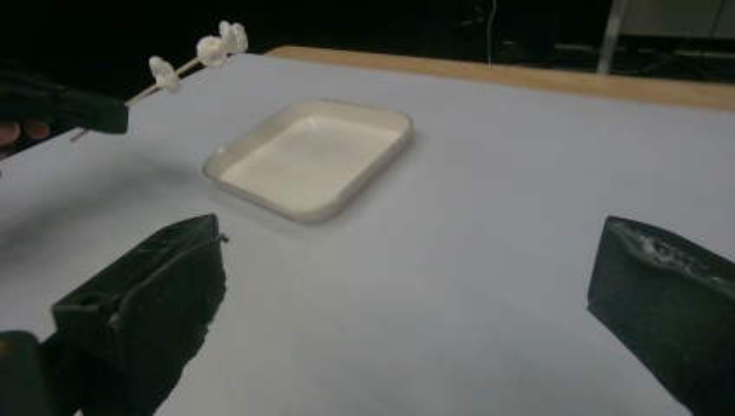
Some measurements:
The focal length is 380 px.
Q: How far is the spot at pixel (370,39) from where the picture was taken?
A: Maybe 58.5 in.
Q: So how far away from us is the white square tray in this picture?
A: Depth: 13.9 in.
